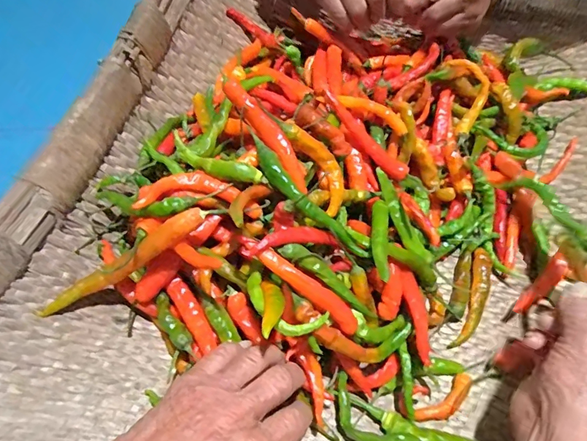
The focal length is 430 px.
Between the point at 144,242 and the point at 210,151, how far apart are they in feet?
0.378

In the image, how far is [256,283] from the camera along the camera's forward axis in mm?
312

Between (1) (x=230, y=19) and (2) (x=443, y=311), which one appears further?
(1) (x=230, y=19)

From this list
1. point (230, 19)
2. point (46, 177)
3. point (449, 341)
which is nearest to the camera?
point (46, 177)

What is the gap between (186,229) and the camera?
0.987 feet

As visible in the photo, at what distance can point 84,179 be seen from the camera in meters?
0.346

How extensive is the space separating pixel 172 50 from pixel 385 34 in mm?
284

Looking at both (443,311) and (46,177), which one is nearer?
(46,177)

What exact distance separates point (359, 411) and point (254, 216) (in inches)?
6.87

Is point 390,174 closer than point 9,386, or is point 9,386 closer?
point 9,386

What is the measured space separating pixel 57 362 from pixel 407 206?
30.6 cm

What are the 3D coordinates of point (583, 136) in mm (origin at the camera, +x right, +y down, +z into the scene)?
(343, -100, 504)

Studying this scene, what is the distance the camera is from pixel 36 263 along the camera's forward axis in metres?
0.316

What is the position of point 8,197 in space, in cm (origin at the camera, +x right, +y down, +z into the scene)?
(-20.4, -1.6, 30.5)

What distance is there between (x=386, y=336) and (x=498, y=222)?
0.194 metres

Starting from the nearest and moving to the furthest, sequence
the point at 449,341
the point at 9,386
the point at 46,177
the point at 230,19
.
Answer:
the point at 9,386 < the point at 46,177 < the point at 449,341 < the point at 230,19

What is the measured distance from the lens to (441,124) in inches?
17.78

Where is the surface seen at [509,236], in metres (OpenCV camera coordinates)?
(0.221, 0.016, 0.436)

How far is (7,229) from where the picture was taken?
0.296 m

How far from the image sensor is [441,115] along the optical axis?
45.3 cm

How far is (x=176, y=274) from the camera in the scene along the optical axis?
33.4 cm

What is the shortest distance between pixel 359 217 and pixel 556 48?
0.401 metres

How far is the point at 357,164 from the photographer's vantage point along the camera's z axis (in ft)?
1.282
